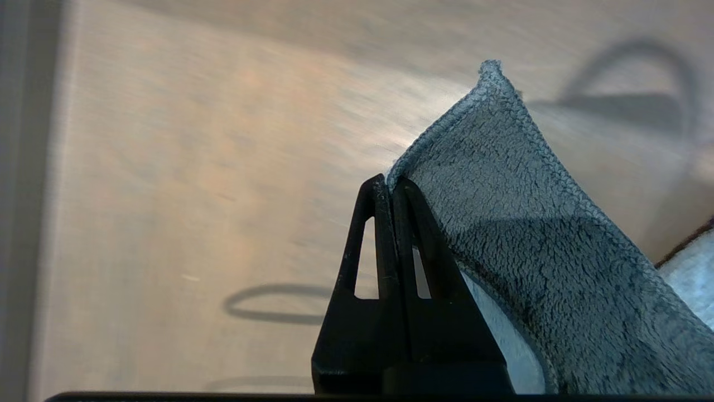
[request] what's the real distance pixel <592, 114> to pixel <255, 206>
Give it in mm.
[reply] Approximately 180 mm.
[request] Report the depth value at pixel <645, 51>. Give it in mm.
[reply] Maybe 147 mm.
[request] Using depth, how far is pixel <377, 72> from pixel <167, 48> in mm?
[reply] Around 146 mm.
[request] What distance separates pixel <247, 39> from the camera in mm?
[reply] Roughly 202 mm.
[request] Of the two, pixel <377, 72> and pixel <255, 206>, which one is farther back?
[reply] That's pixel <255, 206>.
[request] Which one is more distant from the lens: pixel <592, 114> or pixel <167, 48>?
[reply] Pixel <167, 48> is farther.
[request] Pixel <265, 296> to pixel <645, 51>, how far in mm?
[reply] Roughly 229 mm in a straight line.
[request] Check whether the distance from the camera to pixel <265, 296> is below 350 mm.
[reply] yes
